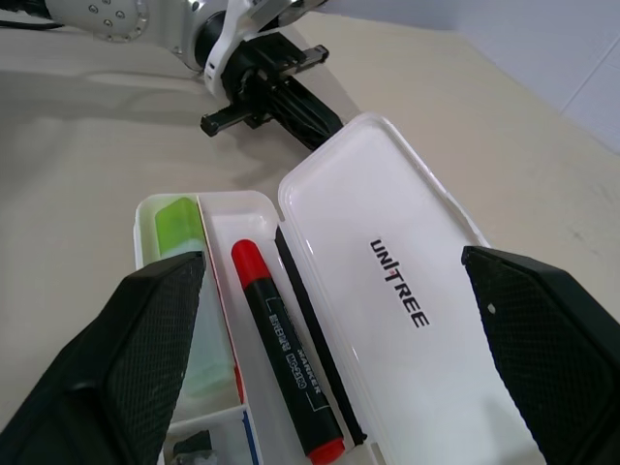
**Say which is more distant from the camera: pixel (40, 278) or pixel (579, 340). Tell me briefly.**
Out of pixel (40, 278) and pixel (579, 340), the one further from the camera is pixel (40, 278).

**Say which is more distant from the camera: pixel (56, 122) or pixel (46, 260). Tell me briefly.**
Out of pixel (56, 122) and pixel (46, 260), the one further from the camera is pixel (56, 122).

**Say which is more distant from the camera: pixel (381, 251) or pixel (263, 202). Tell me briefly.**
Out of pixel (381, 251) and pixel (263, 202), the one further from the camera is pixel (263, 202).

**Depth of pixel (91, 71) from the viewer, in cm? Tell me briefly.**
Measured from the camera, pixel (91, 71) is 34.5 cm away.

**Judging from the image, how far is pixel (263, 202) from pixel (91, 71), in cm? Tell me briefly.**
Pixel (263, 202) and pixel (91, 71) are 22.8 cm apart.

